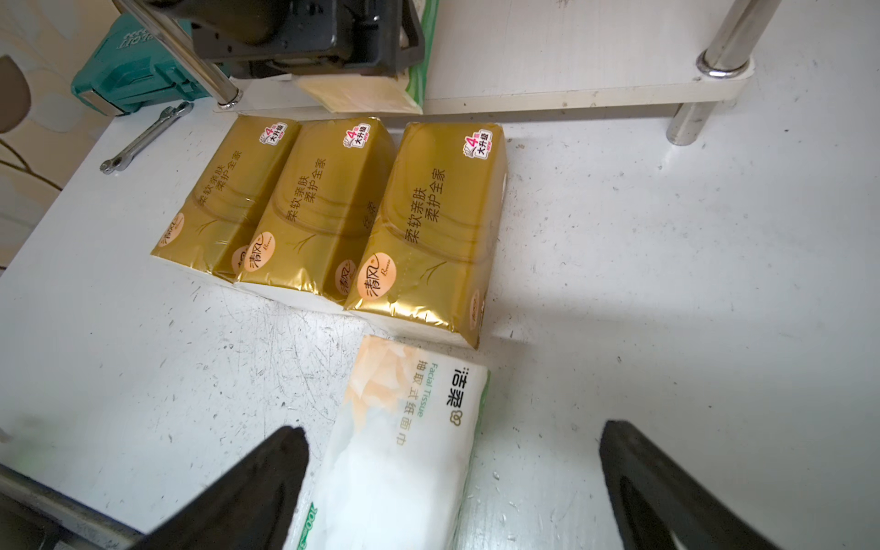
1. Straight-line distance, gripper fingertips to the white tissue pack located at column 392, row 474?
roughly 11.1 cm
